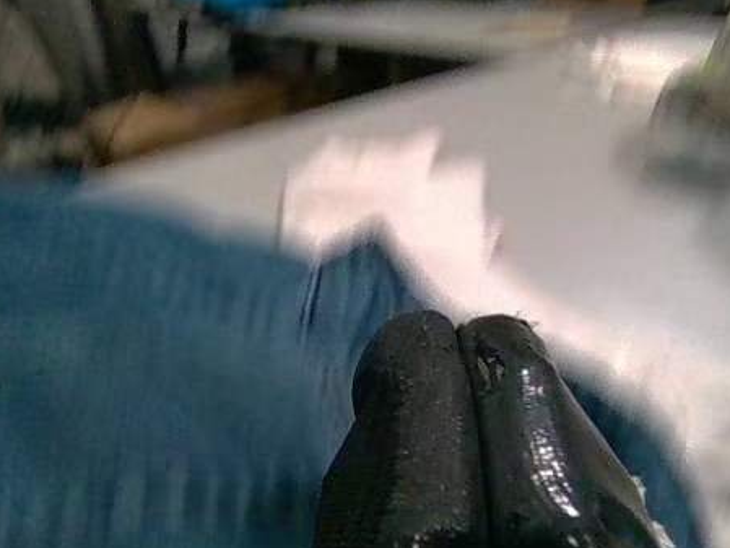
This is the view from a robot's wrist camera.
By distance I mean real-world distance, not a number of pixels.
Operator: Quick check: how far is pixel [534, 251] from pixel [376, 150]? No need to be exact.
Robot: around 211 millimetres
Operator: Compute the depth of pixel [425, 225] in camera coordinates. No need to be exact.
Robot: around 411 millimetres
Operator: How far off is pixel [358, 420] from pixel [425, 225]? No need to be exact.
Robot: around 347 millimetres
Operator: What's the distance between pixel [711, 446] and pixel [727, 454]? No need to be exact.
Robot: around 5 millimetres
Operator: Which is the more faraway one, pixel [534, 251] or pixel [727, 454]?
Robot: pixel [534, 251]
